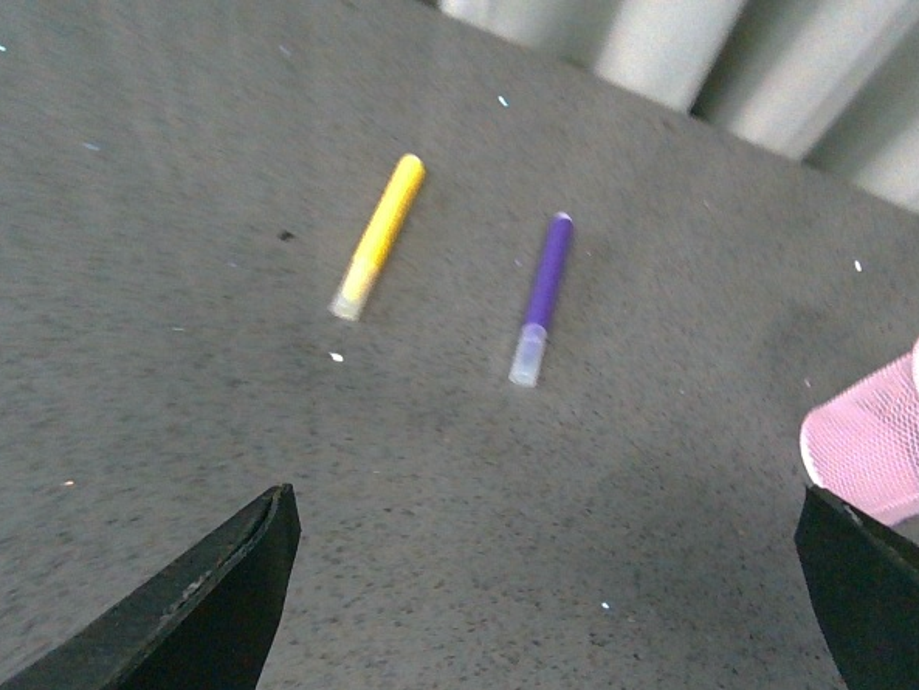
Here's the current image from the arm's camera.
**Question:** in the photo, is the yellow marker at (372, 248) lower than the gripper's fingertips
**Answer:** nope

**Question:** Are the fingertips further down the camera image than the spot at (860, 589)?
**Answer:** nope

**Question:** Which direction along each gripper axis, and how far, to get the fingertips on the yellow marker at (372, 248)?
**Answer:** 3.0 in to the left, 1.9 in down, 11.2 in forward

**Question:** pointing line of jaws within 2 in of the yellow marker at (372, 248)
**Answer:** nope

